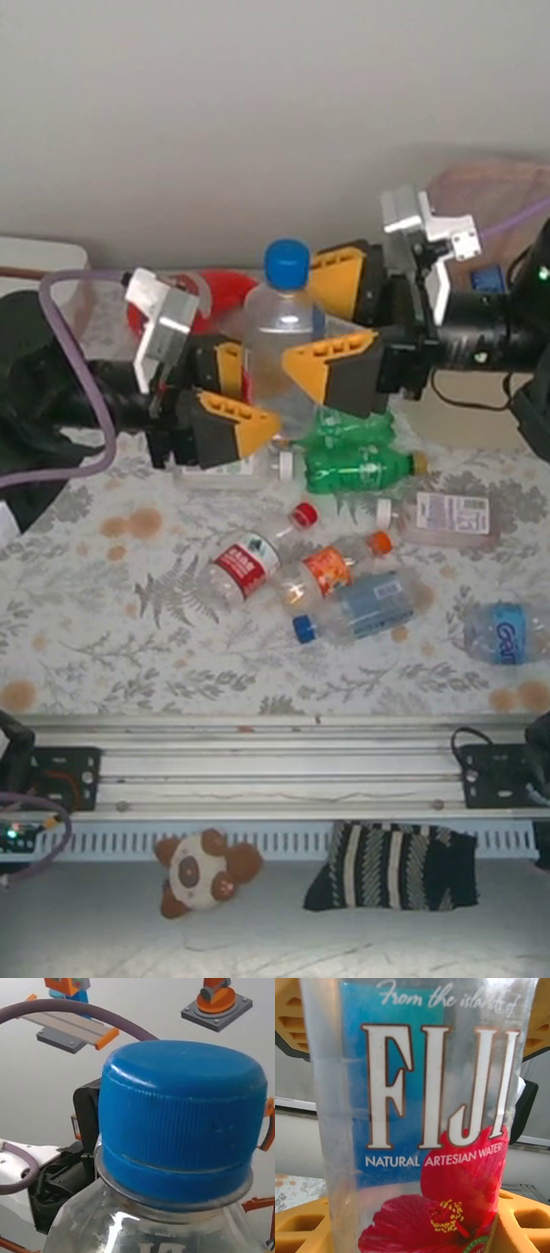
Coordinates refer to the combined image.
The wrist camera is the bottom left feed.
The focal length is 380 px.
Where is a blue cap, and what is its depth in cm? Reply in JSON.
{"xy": [183, 1121], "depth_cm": 7.4}
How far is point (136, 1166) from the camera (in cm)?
8.0
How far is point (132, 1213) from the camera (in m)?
0.084
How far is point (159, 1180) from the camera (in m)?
0.079
